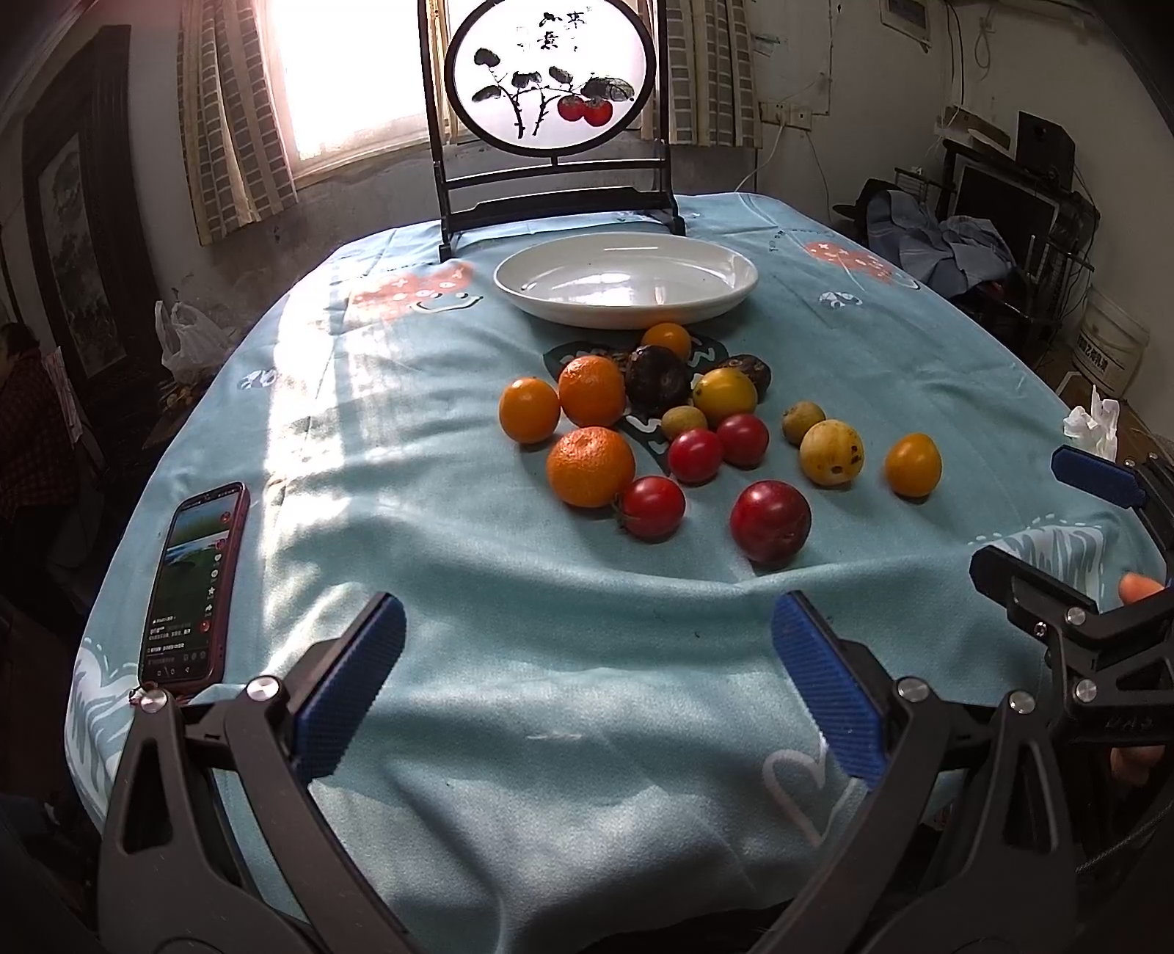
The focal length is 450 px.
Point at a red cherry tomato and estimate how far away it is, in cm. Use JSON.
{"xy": [654, 501], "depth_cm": 21.2}
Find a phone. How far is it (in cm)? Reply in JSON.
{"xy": [202, 534], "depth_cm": 22.3}
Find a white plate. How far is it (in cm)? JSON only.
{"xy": [601, 279], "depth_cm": 45.0}
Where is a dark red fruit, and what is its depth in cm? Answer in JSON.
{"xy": [772, 514], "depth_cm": 19.0}
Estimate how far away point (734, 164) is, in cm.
108.4
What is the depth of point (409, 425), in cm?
30.1
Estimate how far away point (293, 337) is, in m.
0.40
